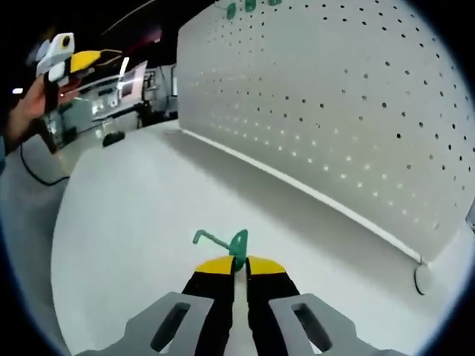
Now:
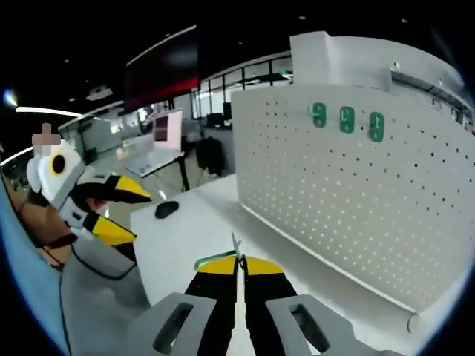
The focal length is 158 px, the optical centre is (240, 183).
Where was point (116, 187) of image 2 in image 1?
moved
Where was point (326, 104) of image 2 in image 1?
[235, 2]
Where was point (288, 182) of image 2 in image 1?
[211, 77]
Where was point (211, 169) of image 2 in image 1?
hidden
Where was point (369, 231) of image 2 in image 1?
[298, 89]
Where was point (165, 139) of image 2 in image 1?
[130, 92]
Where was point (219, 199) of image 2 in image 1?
[163, 129]
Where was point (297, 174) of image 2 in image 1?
[216, 64]
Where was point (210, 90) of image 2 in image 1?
hidden
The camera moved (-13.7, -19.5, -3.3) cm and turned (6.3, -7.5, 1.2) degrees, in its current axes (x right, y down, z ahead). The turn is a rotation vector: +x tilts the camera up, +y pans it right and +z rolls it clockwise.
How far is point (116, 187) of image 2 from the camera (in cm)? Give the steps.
Match in image 1: it moved, so can't triangulate
Depth by eye ≈ 13.6 cm
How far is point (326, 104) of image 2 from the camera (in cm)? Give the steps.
Match in image 1: (235, 2)
Lens distortion: too large to triangulate
Depth by eye ≈ 20.8 cm
